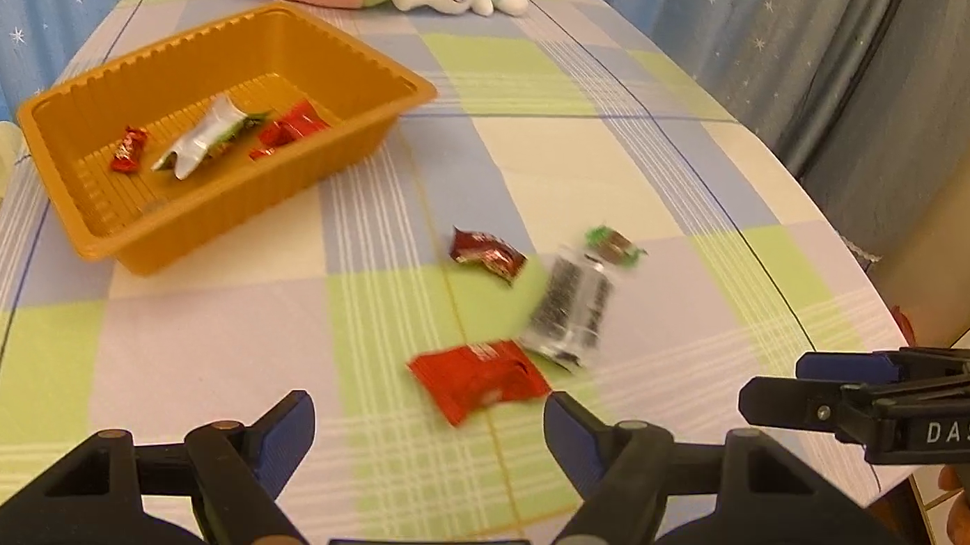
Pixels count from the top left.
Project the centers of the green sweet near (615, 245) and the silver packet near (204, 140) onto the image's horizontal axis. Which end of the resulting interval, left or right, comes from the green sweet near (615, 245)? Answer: Right.
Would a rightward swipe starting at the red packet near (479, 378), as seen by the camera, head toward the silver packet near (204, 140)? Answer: No.
